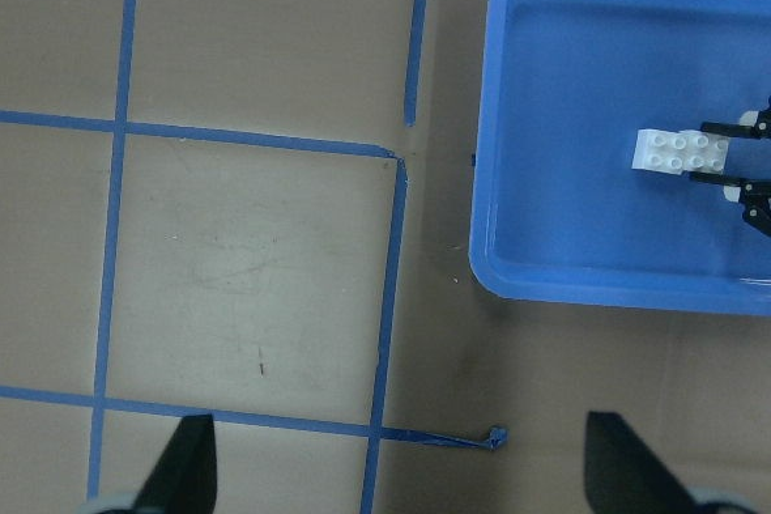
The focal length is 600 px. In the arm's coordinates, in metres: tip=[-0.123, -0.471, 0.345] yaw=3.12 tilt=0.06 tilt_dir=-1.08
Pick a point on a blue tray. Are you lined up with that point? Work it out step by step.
Blue tray: pixel (604, 50)
Going straight down, the gripper lands at: (383, 248)
Gap right in the image: about 0.182 m
Gap up in the image: about 0.162 m
Image right, in the arm's axes = (cos(yaw), sin(yaw)) = (cos(3.12), sin(3.12)) = (-1.000, 0.022)
Image up, in the arm's axes = (-sin(yaw), cos(yaw)) = (-0.022, -1.000)
Move = gap right * image right + gap up * image up = 0.182 * (-1.000, 0.022) + 0.162 * (-0.022, -1.000) = (-0.186, -0.158) m
Goal = tip + move = (-0.123, -0.471) + (-0.186, -0.158) = (-0.309, -0.629) m
Distance to move = sqrt((-0.186)^2 + (-0.158)^2) = 0.244 m
Lined up (within 0.02 m)? 0.244 >= 0.02, so no
